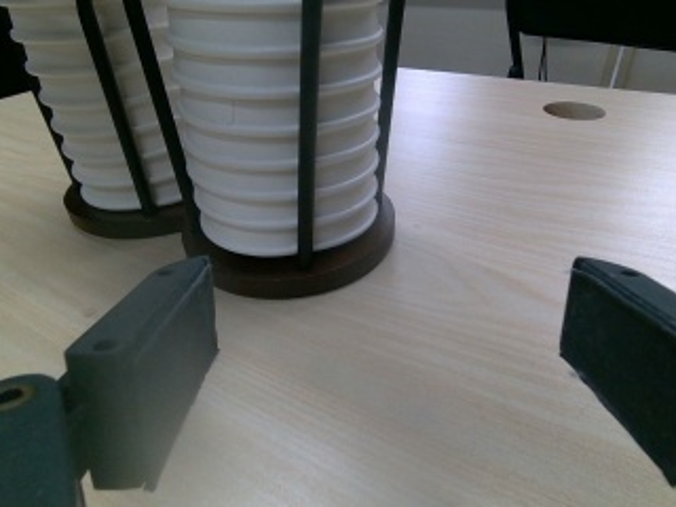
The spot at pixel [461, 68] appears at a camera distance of 1562 millimeters.
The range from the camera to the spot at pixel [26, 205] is 291 millimeters.
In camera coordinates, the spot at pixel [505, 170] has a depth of 300 millimeters.
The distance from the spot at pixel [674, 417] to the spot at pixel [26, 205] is 337 millimeters.
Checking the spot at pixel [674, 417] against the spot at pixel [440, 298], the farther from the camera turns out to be the spot at pixel [440, 298].
